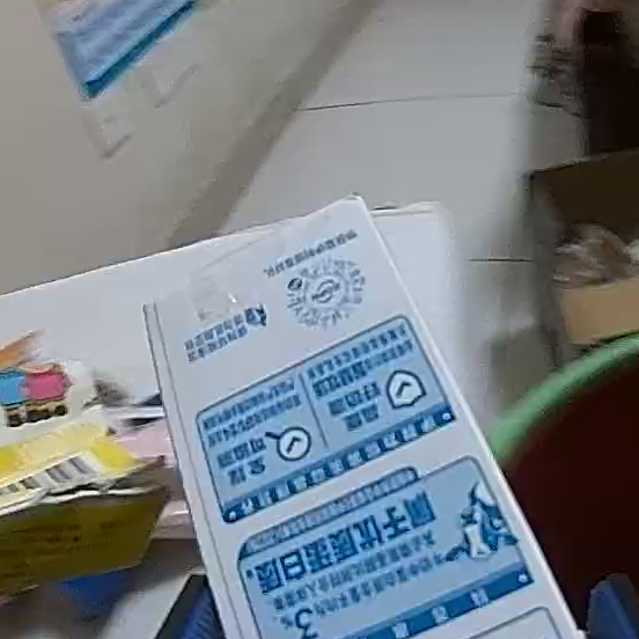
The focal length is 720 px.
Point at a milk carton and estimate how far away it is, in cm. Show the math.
Location: (369, 516)
Opposite edges: (208, 578), (496, 460)
Apparent span = sqrt((496 - 208)^2 + (578 - 460)^2) = 311 px
True span ≈ 5.0 cm
Distance from the camera = focal length * true span / apparent span = 720 * 5.0 / 311 = 11.6 cm
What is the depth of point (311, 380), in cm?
12.2
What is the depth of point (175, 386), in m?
0.128
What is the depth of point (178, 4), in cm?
113.1
